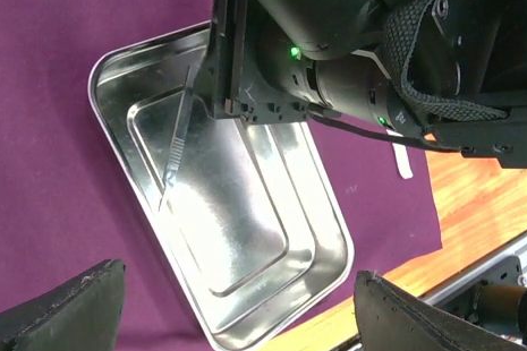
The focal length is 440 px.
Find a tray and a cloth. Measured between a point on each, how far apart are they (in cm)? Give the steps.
Tray: pixel (251, 230), depth ≈ 39.4 cm
Cloth: pixel (1, 196), depth ≈ 29.4 cm
Difference across the image ≈ 17.1 cm
Depth difference = 39.4 - 29.4 = 10.0 cm
Total distance = sqrt(difference across the image^2 + depth difference^2) = sqrt(17.1^2 + 10.0^2) = 19.8 cm
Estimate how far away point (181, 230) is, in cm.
36.1
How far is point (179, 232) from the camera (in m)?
0.360
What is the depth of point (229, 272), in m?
0.383
